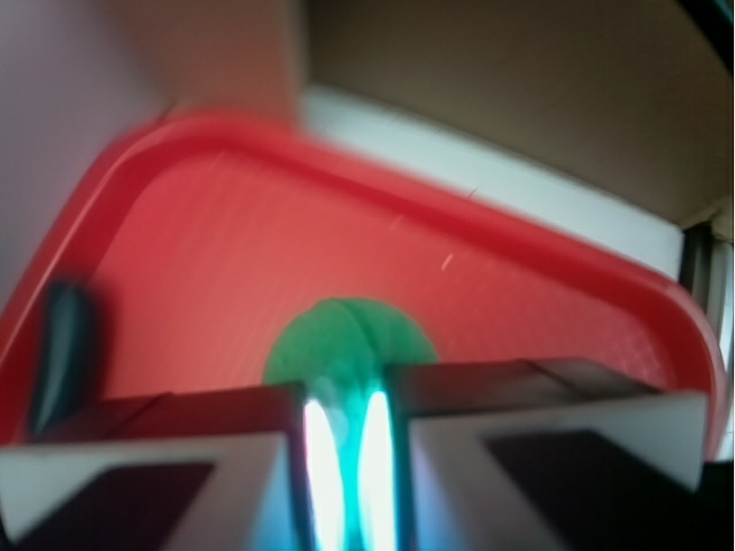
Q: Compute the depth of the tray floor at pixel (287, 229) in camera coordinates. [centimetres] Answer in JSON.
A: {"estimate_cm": 18.2}
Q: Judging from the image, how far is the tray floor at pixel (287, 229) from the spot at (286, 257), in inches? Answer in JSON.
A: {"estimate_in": 0.6}
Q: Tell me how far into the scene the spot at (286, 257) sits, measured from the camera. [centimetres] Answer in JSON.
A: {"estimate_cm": 17.8}
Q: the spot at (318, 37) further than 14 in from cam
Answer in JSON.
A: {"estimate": false}
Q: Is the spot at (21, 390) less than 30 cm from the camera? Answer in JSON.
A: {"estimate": true}
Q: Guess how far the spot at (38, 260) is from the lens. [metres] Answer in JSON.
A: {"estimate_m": 0.165}
